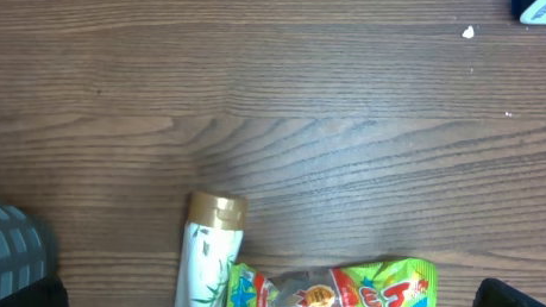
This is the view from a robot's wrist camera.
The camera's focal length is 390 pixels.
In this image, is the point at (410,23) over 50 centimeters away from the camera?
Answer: No
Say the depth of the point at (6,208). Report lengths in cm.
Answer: 28.3 centimeters.
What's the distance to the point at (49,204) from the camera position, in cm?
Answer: 34.4 centimeters or so.
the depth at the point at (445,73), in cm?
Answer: 36.6 centimeters, roughly.
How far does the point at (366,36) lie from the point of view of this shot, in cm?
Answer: Roughly 36.6 centimeters.
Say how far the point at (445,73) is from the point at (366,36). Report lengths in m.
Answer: Approximately 0.081 meters.
